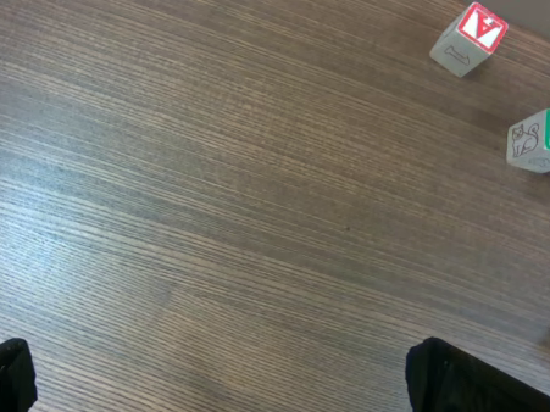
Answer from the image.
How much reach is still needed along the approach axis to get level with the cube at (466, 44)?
Estimated 22.3 centimetres.
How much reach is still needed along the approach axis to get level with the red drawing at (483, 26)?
Estimated 22.6 centimetres.
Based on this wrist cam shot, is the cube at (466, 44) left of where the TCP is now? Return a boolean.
False
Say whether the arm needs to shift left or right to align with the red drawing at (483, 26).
From what I can see, right.
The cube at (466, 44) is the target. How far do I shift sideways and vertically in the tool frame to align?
Aligning the claw with the cube at (466, 44) in gripper coordinates takes 16.2 centimetres to the right and 6.2 centimetres up.
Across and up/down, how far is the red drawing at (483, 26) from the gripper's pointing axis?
Go 17.3 centimetres to the right and 7.4 centimetres up.
